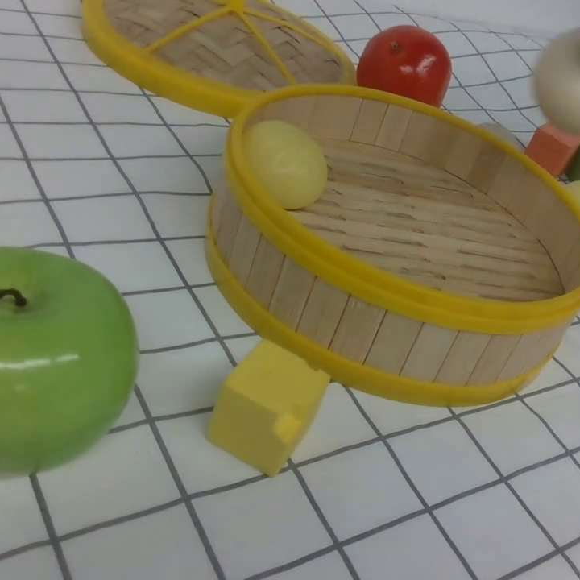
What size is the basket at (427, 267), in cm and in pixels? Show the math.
Physical size ≈ 18.3 cm
Edge pixels: (225, 174), (568, 323)
Size in pixels = √((568 − 225)² + (323 − 174)²) = 374 px
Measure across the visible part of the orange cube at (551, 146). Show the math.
Physical size ≈ 3.8 cm
Edge pixels: (533, 135), (572, 159)
Size in pixels = √((572 − 533)² + (159 − 135)²) = 46 px
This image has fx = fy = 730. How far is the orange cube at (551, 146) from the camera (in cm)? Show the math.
Distance from the camera = focal length × physical size ÷ size in pixels = 730 × 3.8 ÷ 46 = 60.3 cm
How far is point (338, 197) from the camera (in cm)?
43.1
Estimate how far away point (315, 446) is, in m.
0.318
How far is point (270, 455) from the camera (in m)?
0.292
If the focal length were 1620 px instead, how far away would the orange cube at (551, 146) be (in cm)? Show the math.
Distance from the camera = focal length × physical size ÷ size in pixels = 1620 × 3.8 ÷ 46 = 133.8 cm
